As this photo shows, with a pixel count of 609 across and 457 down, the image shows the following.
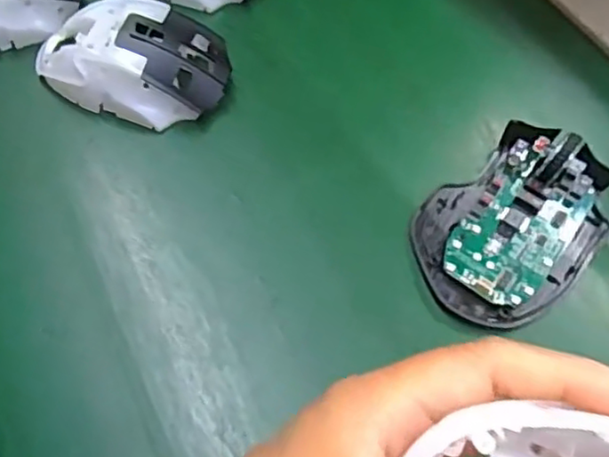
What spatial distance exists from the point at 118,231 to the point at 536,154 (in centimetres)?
21.4

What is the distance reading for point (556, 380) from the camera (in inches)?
6.94

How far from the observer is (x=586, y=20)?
41.2 centimetres

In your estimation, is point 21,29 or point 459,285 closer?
point 459,285

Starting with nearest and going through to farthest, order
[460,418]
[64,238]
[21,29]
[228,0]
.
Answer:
1. [460,418]
2. [64,238]
3. [21,29]
4. [228,0]

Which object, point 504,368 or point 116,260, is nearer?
point 504,368

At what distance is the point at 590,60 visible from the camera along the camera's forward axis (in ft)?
1.314

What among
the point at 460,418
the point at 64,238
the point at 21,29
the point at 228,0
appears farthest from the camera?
the point at 228,0

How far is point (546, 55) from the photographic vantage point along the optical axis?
0.402 metres

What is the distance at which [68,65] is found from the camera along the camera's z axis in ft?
1.081

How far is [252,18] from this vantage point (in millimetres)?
383

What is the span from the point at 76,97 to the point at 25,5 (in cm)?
7.0

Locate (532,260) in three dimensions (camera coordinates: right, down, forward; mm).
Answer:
(104, 15, 319)

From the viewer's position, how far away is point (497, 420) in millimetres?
168

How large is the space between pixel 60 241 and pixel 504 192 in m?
0.225

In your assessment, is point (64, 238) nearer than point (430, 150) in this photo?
Yes

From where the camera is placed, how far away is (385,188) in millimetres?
354

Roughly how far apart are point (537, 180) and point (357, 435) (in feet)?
0.687

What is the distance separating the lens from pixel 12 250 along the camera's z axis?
0.299 m

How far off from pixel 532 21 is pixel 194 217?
0.247m

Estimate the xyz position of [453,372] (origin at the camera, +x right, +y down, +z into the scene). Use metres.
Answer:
(0.038, 0.038, 0.177)

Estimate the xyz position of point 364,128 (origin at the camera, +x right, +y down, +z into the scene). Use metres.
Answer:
(0.032, -0.058, 0.367)

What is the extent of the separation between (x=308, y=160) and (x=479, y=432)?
8.24 inches
